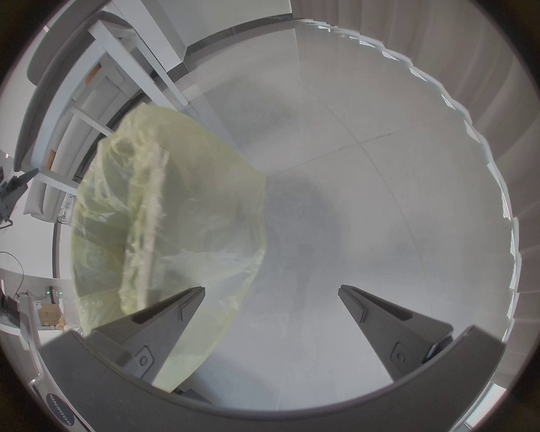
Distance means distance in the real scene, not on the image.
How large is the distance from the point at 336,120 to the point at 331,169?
0.16 metres

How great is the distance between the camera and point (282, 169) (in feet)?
1.04

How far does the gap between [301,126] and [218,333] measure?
1.761 feet

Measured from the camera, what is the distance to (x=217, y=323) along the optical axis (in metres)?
0.26

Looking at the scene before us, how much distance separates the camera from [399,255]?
0.22 meters

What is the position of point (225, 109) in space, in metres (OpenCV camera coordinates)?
(-0.151, -0.364, 0.417)

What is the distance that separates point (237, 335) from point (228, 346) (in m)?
0.04

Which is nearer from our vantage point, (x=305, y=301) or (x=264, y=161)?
(x=305, y=301)

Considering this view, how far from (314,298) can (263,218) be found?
0.19 meters

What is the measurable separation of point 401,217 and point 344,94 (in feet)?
1.30

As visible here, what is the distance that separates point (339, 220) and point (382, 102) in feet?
1.40

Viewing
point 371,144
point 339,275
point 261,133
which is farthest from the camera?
point 261,133

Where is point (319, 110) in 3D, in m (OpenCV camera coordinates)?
(0.138, -0.295, 0.340)

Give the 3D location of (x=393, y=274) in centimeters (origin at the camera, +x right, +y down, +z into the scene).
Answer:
(24.3, 11.3, 21.9)

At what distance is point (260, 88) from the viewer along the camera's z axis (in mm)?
416

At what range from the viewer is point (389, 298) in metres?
0.21

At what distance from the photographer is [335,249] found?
0.843ft

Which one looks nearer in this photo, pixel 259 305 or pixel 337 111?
pixel 259 305

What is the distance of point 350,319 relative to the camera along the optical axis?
21.8 cm

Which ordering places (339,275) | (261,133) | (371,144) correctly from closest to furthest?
(339,275) → (371,144) → (261,133)

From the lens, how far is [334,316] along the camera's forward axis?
0.745 feet

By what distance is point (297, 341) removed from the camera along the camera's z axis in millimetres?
228
